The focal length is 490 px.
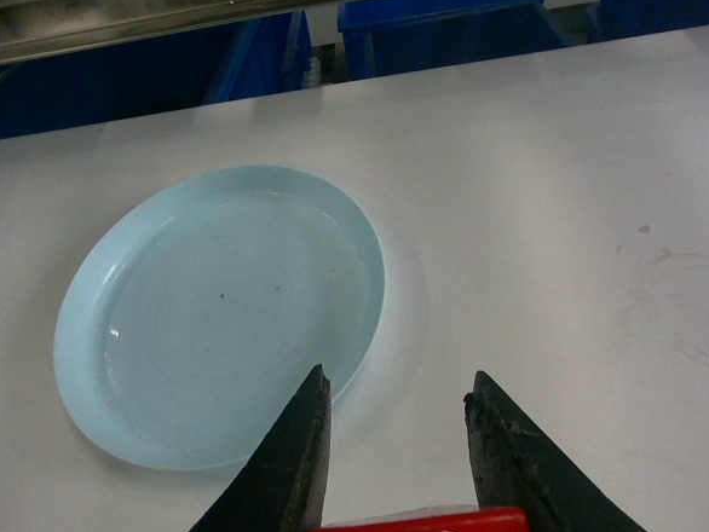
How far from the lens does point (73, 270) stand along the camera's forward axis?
315 millimetres

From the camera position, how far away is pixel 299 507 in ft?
0.223

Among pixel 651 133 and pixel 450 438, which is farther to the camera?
pixel 651 133

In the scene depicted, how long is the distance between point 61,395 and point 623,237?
12.19 inches

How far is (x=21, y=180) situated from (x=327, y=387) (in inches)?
15.61

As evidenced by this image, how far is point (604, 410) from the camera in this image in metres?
0.217

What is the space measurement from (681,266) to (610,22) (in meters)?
0.600

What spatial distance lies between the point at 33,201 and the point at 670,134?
0.448 metres

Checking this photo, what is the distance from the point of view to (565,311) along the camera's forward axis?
0.816ft

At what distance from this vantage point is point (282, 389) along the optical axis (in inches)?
9.60

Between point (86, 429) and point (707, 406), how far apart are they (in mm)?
286

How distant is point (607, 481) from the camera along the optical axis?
20.0 centimetres

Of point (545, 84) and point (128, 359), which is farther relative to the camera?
point (545, 84)

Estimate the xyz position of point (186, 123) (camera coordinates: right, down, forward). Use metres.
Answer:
(-0.134, -0.114, 0.388)

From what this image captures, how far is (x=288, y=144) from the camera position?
353 millimetres

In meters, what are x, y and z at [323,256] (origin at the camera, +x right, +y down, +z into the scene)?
(-0.018, -0.005, 0.286)

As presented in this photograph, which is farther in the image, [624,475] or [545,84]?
[545,84]

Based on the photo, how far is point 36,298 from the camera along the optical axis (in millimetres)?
306

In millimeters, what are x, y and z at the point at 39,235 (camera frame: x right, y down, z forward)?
(-223, -22, 340)

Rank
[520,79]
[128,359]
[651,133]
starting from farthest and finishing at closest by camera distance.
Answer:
1. [520,79]
2. [651,133]
3. [128,359]

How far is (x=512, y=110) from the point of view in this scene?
34.2 cm

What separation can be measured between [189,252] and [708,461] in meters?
0.288

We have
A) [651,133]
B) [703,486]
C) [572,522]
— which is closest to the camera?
[572,522]
